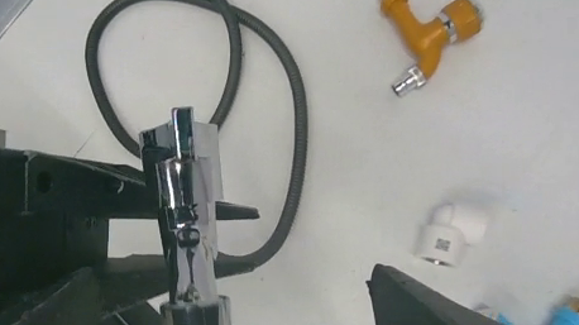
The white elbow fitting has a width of 4.3 centimeters.
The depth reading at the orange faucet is 46.3 centimeters.
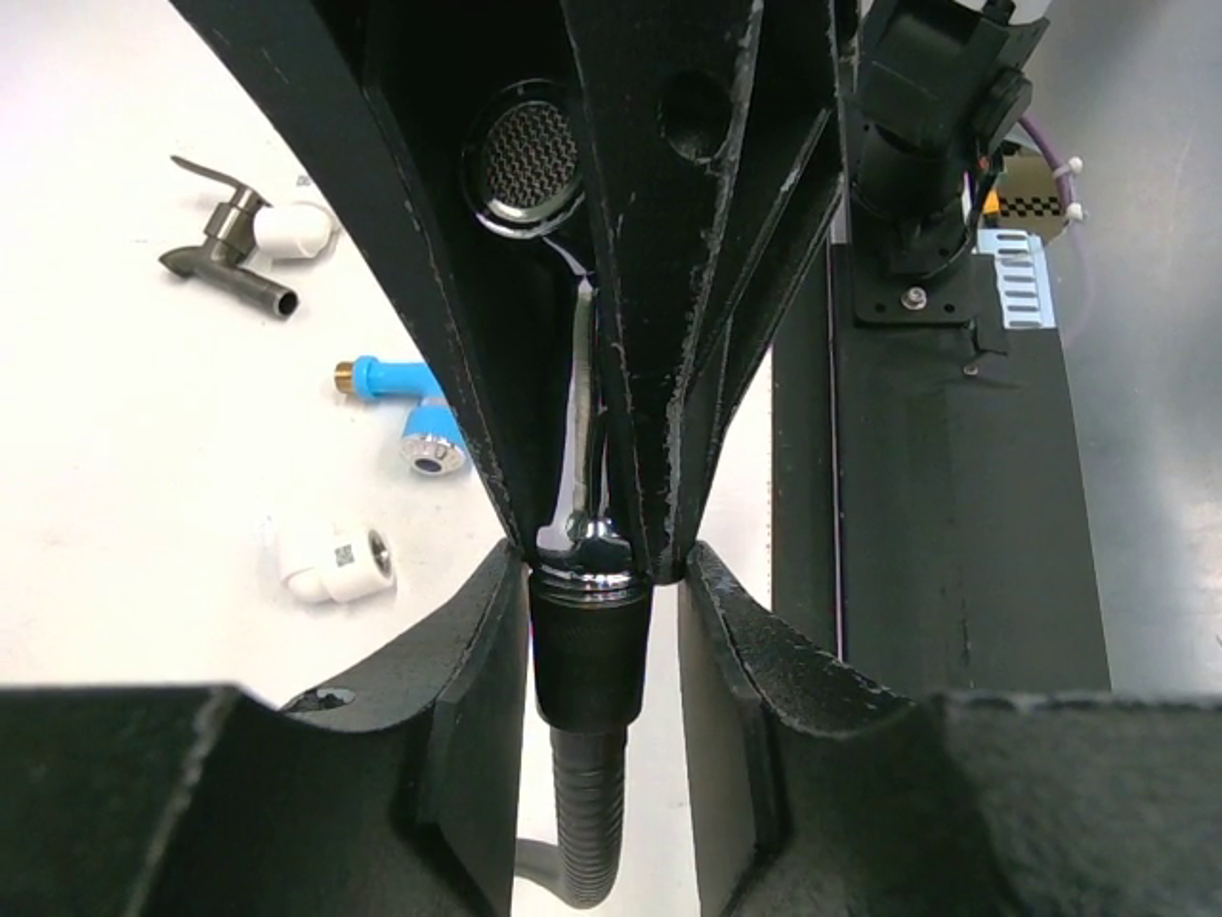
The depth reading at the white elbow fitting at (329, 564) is 40.1 centimeters.
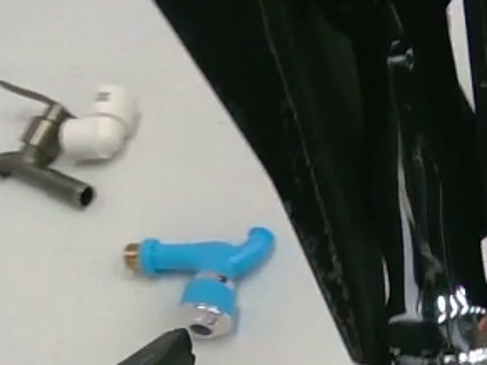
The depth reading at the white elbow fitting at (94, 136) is 52.5 centimeters.
